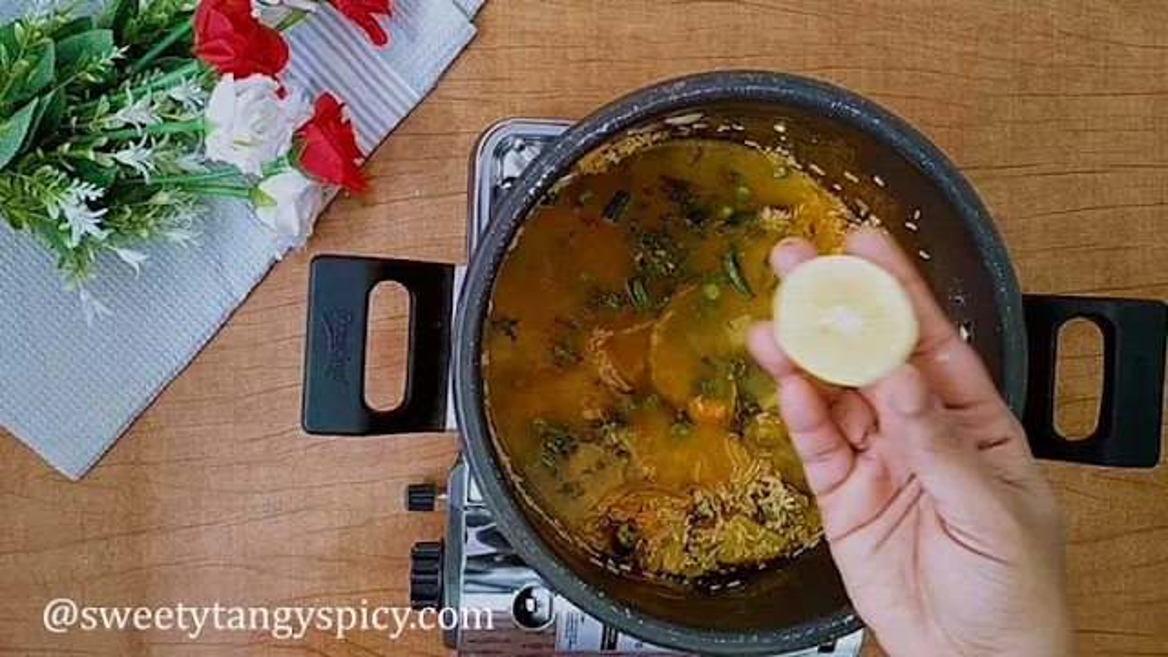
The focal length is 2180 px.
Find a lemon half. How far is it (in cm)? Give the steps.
Pixel: (844, 320)
Edge pixels: (776, 294), (915, 345)
Apparent size = √((915 − 776)² + (345 − 294)²) = 148 px
True size ≈ 5.4 cm
Distance = focal length × true size / apparent size = 2180 × 5.4 / 148 = 79.5 cm
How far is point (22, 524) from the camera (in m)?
0.991
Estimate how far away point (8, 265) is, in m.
0.988
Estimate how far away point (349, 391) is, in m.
0.849
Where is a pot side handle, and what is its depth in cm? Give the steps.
Pixel: (349, 345)
Edge pixels: (362, 435), (387, 260)
Apparent size = √((387 − 362)² + (435 − 260)²) = 177 px
True size ≈ 6.9 cm
Distance = focal length × true size / apparent size = 2180 × 6.9 / 177 = 85.0 cm
